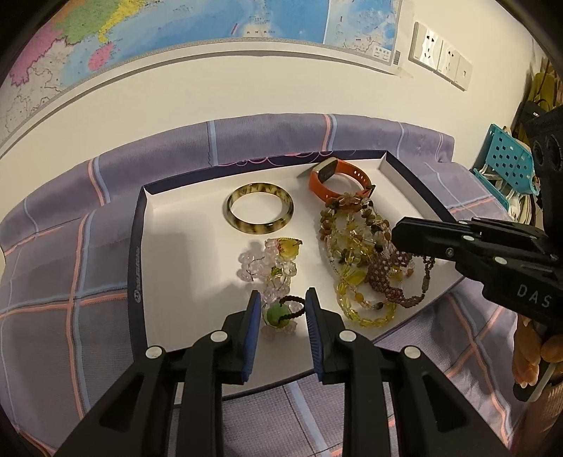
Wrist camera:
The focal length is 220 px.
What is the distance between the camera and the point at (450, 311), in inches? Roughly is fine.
6
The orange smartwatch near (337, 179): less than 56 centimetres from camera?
Yes.
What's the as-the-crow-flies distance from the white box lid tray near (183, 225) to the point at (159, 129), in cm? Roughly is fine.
15
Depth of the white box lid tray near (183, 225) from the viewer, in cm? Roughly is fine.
18
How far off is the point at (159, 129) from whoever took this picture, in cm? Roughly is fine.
22
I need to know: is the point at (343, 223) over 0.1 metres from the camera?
Yes.
